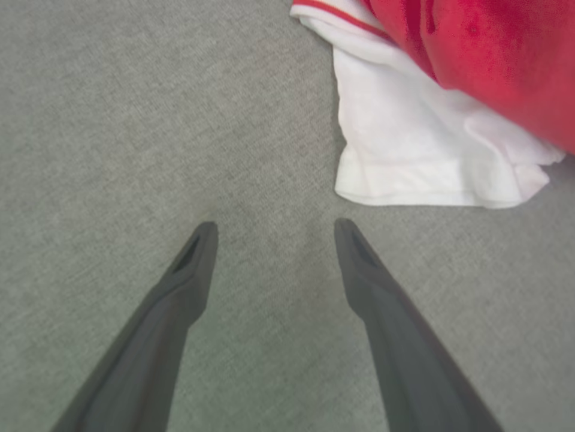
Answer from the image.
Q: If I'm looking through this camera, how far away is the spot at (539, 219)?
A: Approximately 14.6 centimeters
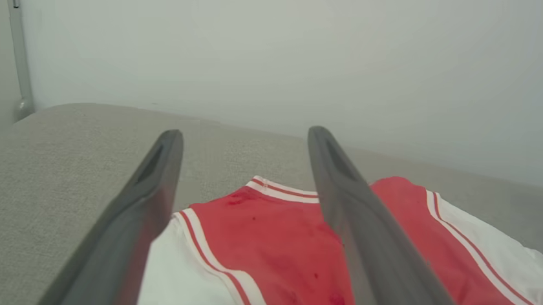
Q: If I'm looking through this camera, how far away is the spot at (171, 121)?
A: Approximately 46.5 centimeters
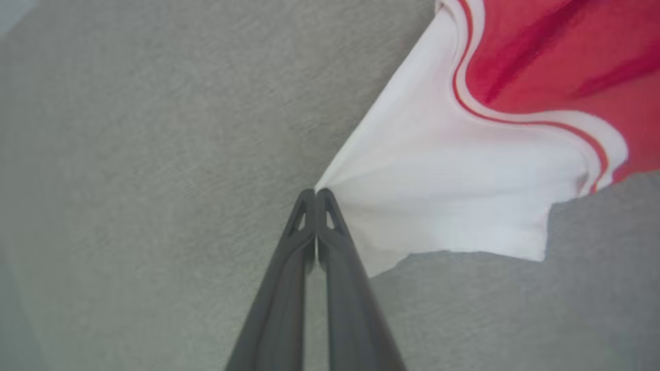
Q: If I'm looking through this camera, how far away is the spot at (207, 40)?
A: Approximately 16.9 centimeters
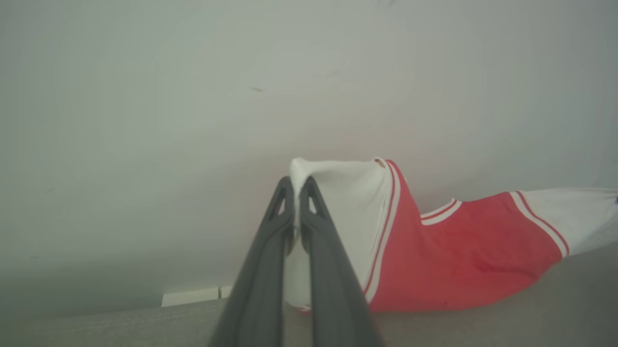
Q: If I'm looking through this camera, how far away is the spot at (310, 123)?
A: Approximately 24.9 centimeters
